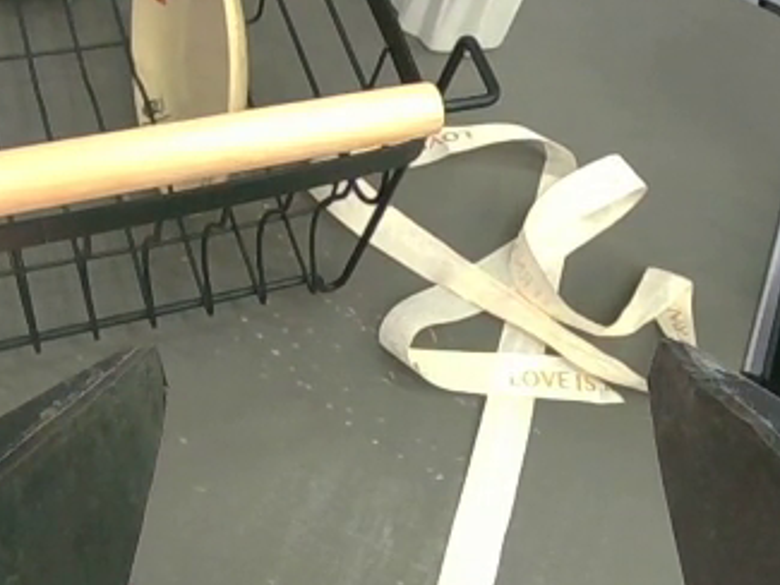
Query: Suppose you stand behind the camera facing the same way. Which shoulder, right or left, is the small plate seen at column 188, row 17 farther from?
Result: Right
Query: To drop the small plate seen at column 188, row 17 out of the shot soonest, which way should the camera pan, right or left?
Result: Right
